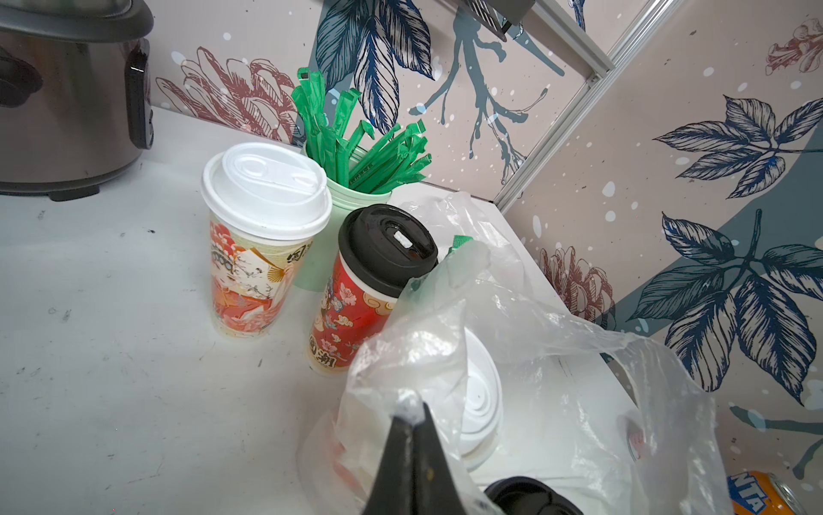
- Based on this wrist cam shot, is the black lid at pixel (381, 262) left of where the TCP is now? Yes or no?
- Yes.
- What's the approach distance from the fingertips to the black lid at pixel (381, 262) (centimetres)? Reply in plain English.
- That'd be 12.1 centimetres.
